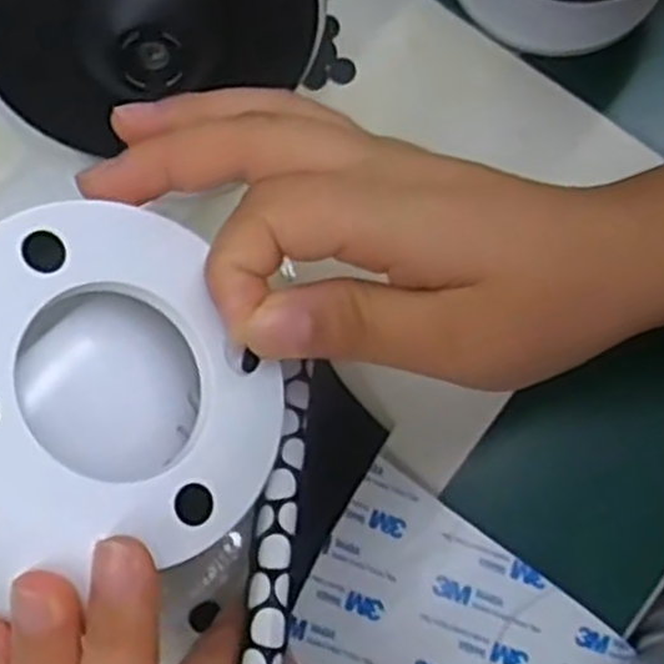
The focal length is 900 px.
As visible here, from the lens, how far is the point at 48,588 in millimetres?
188

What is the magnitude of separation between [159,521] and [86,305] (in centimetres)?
5.6

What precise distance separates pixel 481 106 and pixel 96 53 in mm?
152

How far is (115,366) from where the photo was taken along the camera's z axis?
22.5 cm

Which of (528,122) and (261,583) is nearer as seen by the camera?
(261,583)

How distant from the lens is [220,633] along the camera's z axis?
22.3 cm

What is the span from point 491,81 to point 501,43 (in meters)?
0.019

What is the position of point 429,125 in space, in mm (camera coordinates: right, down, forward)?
(37, -79, 346)

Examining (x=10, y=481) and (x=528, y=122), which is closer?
(x=10, y=481)

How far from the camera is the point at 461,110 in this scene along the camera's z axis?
1.137ft

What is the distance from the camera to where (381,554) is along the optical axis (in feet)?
0.982

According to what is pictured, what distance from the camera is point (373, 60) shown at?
351 mm

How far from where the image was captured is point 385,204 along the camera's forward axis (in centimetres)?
21.1

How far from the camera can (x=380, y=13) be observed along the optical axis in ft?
1.159

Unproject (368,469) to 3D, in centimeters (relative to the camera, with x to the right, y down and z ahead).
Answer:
(1.2, 4.7, 30.4)

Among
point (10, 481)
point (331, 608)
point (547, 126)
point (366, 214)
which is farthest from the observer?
point (547, 126)

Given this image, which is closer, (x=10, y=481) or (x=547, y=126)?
(x=10, y=481)

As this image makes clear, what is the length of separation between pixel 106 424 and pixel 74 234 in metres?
0.047

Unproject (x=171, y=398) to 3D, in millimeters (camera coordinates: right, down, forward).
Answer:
(-41, 17, 232)

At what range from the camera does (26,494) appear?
0.192 metres

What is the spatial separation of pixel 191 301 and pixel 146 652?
3.23 inches

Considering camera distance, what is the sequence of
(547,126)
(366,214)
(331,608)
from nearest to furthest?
1. (366,214)
2. (331,608)
3. (547,126)

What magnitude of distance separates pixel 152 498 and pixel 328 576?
105 millimetres
